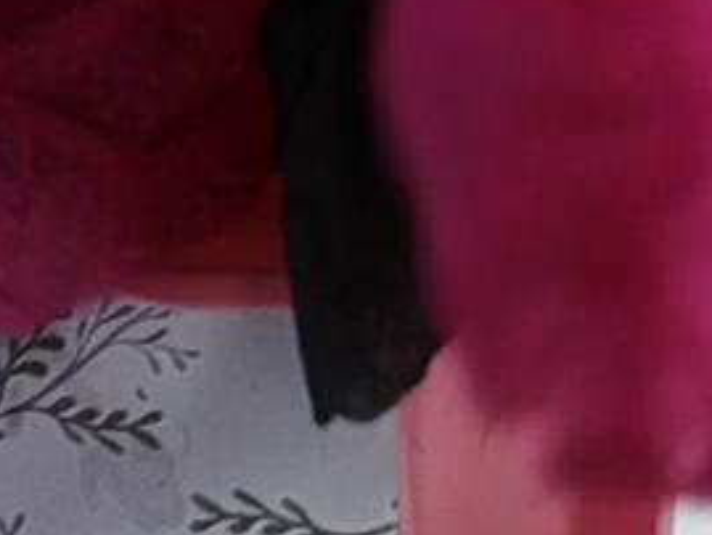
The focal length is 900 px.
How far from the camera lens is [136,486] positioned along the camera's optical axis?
169 millimetres

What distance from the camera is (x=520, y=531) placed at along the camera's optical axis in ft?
0.260

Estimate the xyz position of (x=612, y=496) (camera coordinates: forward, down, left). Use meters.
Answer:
(0.077, 0.021, -0.022)

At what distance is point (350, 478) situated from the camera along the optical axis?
6.16 inches

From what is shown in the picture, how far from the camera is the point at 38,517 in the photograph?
0.178 m

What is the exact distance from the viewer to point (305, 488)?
159 mm

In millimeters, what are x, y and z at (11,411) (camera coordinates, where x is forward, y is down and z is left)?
(174, 30, 70)

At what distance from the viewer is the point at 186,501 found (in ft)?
0.547

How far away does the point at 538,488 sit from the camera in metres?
0.079

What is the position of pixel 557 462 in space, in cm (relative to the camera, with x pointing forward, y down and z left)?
(7.9, 1.8, -1.8)

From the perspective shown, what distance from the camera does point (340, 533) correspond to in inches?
6.29

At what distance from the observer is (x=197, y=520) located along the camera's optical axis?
0.167 meters
